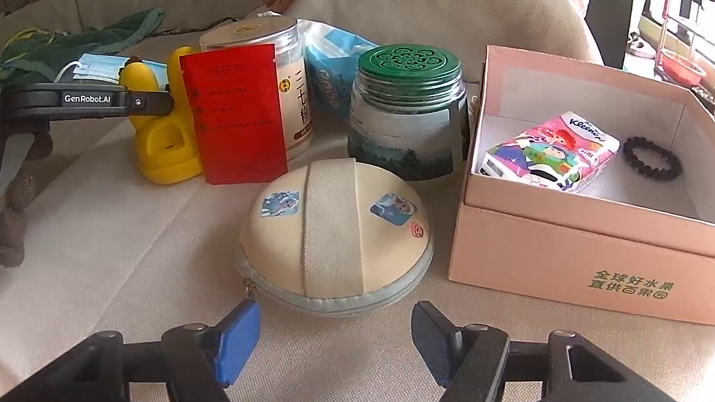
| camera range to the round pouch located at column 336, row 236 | 18.1 cm |
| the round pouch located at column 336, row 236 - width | 9.3 cm |
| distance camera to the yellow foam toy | 28.5 cm |
